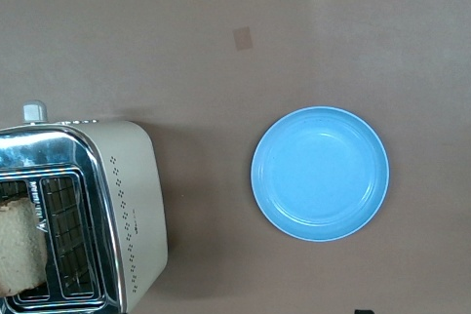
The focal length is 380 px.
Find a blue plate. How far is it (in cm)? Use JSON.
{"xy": [320, 162], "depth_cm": 55.7}
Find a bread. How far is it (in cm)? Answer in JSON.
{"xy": [6, 247], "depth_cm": 39.2}
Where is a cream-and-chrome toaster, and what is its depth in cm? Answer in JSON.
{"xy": [88, 176], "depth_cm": 39.8}
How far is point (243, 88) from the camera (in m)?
0.552
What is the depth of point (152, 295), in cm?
61.5
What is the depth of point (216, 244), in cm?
59.5
